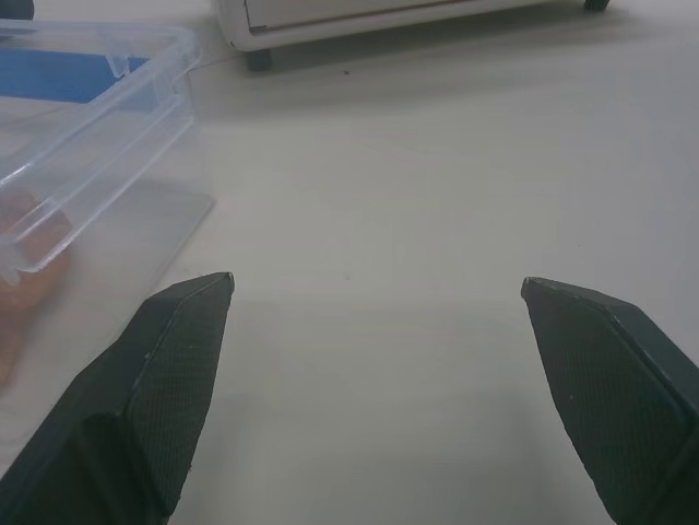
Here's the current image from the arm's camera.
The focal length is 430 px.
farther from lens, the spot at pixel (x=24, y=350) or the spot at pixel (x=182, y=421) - The spot at pixel (x=24, y=350).
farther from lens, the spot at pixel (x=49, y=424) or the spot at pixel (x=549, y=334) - The spot at pixel (x=549, y=334).
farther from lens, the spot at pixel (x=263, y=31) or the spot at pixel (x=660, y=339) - The spot at pixel (x=263, y=31).
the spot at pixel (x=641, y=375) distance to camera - 6.3 centimeters.
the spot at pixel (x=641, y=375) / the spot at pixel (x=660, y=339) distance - 0.8 centimeters.
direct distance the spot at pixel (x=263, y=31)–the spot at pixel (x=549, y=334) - 24.4 centimeters.
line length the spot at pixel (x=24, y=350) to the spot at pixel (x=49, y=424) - 9.6 centimeters.
